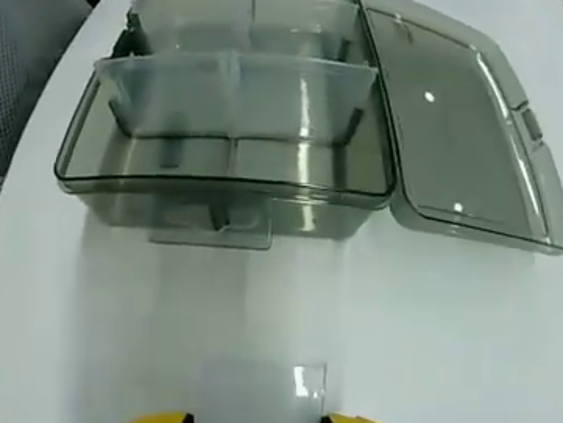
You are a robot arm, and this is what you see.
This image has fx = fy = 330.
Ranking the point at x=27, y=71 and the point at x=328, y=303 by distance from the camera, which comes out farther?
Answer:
point at x=27, y=71
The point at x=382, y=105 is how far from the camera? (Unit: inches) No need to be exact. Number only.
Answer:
5
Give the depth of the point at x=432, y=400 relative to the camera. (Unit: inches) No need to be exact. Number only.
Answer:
5
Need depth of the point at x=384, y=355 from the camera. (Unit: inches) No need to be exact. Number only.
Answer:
5
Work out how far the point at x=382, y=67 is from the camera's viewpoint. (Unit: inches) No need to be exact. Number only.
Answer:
5
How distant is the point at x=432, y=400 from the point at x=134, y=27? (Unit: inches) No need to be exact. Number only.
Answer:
9
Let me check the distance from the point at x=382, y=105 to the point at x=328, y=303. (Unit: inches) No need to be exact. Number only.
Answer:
3
